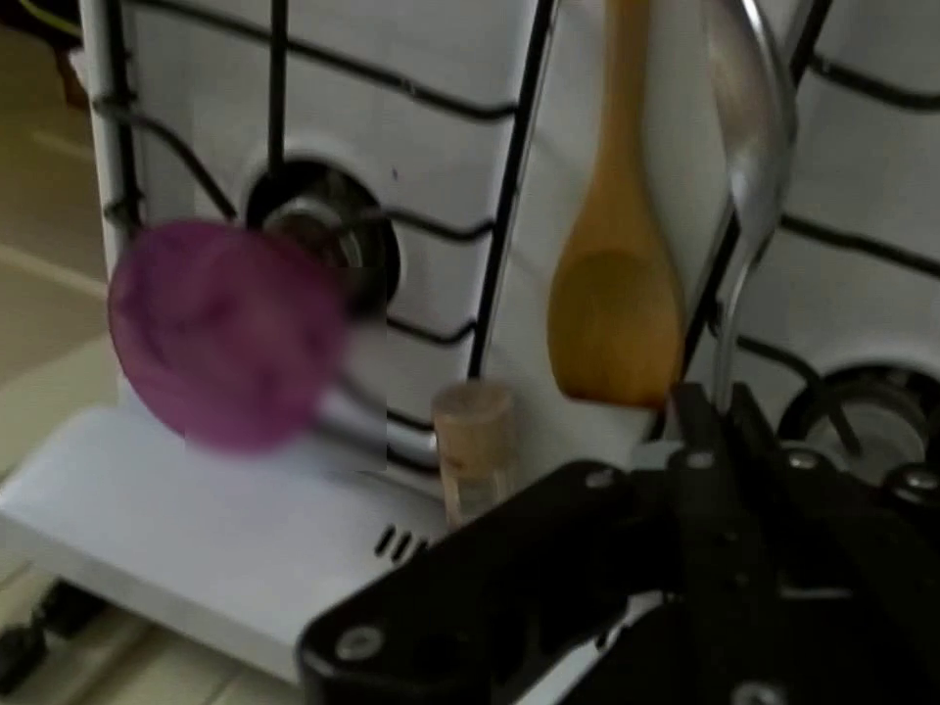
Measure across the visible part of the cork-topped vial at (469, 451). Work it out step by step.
Real size: about 4.3 cm
Edge pixels: (438, 456), (517, 445)
Size in pixels = sqrt((517 - 438)^2 + (456 - 445)^2) = 80 px
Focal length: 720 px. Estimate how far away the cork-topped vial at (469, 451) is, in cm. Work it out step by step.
Depth = focal length * real size / size in pixels = 720 * 4.3 / 80 = 38.7 cm
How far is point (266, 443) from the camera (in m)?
0.37
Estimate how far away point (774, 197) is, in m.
0.16
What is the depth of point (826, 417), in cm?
37.1
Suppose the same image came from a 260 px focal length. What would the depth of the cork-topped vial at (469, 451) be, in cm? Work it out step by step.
Depth = focal length * real size / size in pixels = 260 * 4.3 / 80 = 14.0 cm
